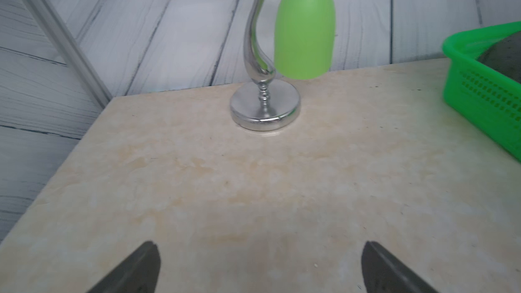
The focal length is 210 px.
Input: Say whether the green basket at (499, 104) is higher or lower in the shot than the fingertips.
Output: higher
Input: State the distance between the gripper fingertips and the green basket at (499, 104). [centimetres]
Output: 40.7
